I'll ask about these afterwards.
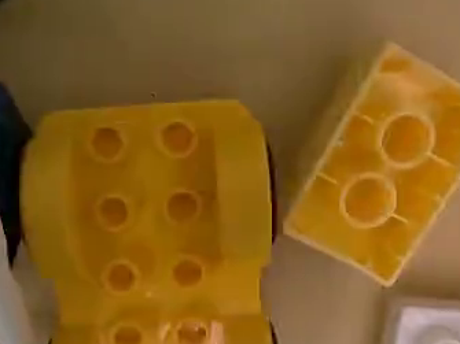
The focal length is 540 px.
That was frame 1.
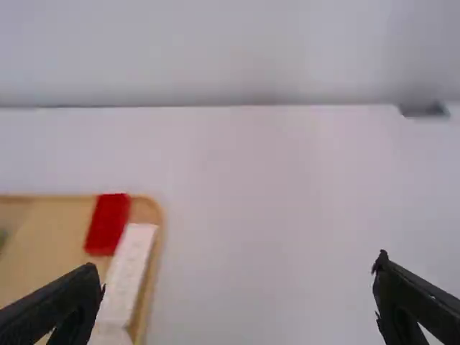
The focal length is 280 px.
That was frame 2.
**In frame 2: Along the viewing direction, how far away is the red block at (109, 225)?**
The depth is 29 centimeters.

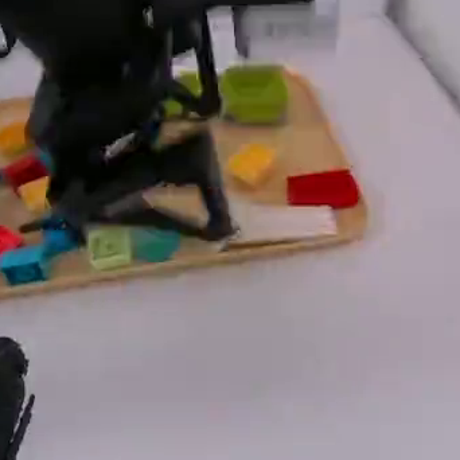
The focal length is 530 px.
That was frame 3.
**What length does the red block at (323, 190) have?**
Around 7 centimeters long.

